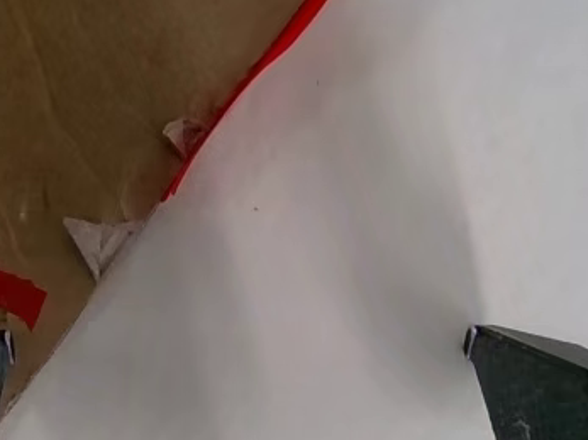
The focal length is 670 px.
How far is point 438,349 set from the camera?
0.111 m

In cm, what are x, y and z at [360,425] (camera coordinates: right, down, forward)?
(1.1, 3.4, 11.0)

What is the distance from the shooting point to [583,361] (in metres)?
0.081

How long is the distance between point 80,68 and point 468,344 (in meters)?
0.073

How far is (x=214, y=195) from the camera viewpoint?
10.8 cm

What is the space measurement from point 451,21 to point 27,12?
0.210 ft

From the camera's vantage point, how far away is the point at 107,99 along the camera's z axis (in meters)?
0.098

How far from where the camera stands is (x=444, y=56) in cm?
11.1

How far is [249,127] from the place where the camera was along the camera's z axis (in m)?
0.108

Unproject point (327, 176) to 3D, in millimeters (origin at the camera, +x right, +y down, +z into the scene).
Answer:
(5, -7, 109)

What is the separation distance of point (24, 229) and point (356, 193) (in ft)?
0.169

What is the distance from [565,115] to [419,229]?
0.095 feet

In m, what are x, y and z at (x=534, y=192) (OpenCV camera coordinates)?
(0.038, -0.004, 0.112)

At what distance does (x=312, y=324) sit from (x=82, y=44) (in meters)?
0.055

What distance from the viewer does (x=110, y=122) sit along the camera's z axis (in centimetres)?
9.8

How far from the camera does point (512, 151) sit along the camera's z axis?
112 mm

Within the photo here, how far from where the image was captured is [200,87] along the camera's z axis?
10.1cm

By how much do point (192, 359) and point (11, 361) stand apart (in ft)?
0.095
